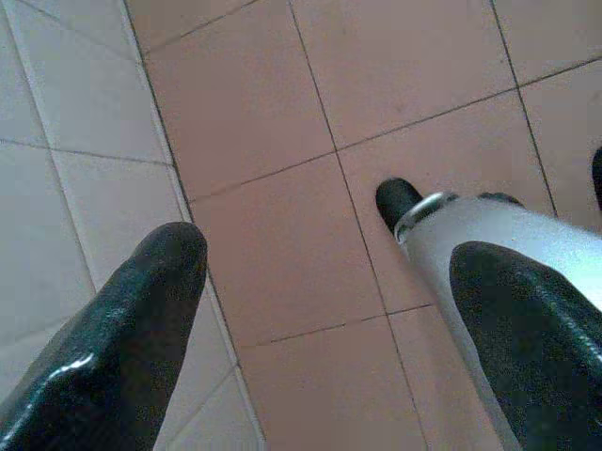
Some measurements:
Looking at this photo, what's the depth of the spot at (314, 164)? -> 65.8 centimetres, roughly.
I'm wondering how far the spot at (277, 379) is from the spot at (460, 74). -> I get 61.1 centimetres.
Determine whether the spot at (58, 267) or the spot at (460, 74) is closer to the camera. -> The spot at (58, 267) is closer to the camera.
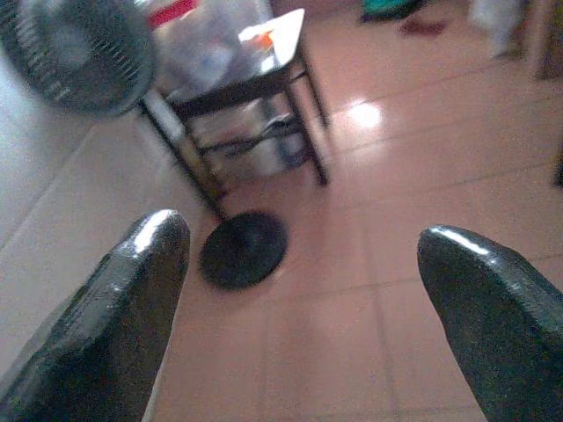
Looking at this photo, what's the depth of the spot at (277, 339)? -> 90.6 centimetres, roughly.
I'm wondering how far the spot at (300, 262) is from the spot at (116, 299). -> I get 98.6 centimetres.
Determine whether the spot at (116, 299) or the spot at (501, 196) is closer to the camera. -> The spot at (116, 299) is closer to the camera.
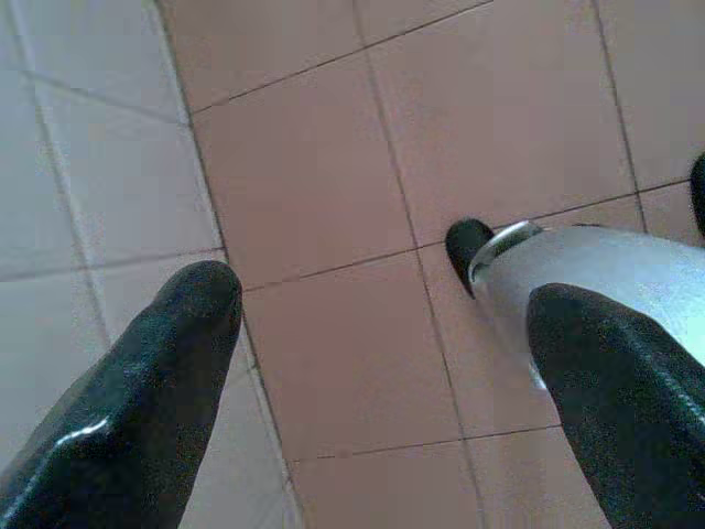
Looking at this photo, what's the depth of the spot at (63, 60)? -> 49.6 centimetres, roughly.
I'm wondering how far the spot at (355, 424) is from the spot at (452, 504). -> I get 18.8 centimetres.
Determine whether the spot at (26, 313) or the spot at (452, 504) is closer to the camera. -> The spot at (26, 313) is closer to the camera.
